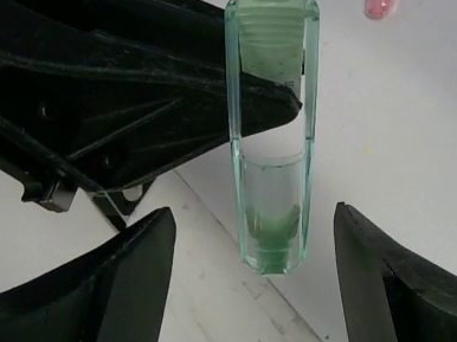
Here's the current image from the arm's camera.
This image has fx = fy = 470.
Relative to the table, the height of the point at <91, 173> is 248 mm.
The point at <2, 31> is 291 mm above the table.
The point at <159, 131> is 234 mm above the table.
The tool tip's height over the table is 234 mm.
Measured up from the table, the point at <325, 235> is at 0 mm.
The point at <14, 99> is 278 mm above the table.
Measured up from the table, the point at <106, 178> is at 242 mm.
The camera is 359 mm above the table.
